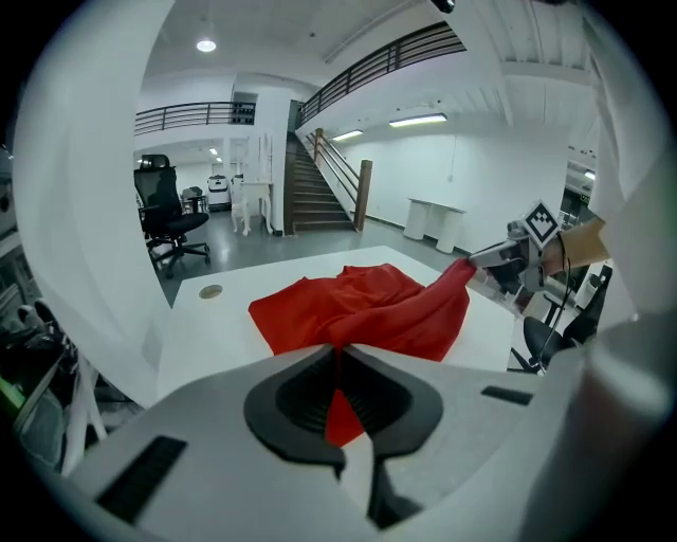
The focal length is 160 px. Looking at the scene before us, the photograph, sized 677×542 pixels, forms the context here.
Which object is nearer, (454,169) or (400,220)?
(454,169)

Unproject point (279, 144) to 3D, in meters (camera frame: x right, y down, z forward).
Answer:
(-0.763, -1.655, 1.753)

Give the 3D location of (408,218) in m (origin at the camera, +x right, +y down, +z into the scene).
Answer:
(1.420, -0.987, 2.935)

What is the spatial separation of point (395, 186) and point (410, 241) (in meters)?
1.67

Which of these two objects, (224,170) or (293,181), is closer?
(293,181)

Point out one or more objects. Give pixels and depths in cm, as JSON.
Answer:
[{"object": "staircase", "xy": [316, 186], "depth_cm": 324.5}]

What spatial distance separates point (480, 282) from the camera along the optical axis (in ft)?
6.82

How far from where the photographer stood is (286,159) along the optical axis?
180.1cm

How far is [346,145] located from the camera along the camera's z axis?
4518 millimetres

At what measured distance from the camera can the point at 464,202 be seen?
7.707ft

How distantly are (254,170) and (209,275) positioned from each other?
3.77 meters

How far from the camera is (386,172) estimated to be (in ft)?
11.94

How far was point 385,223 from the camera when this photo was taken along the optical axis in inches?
158.67

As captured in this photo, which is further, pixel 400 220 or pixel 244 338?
pixel 400 220

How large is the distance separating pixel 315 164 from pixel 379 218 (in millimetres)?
2239

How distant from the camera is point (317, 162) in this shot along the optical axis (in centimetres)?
385.4

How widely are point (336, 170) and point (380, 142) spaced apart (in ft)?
4.78

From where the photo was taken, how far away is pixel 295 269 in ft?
1.57
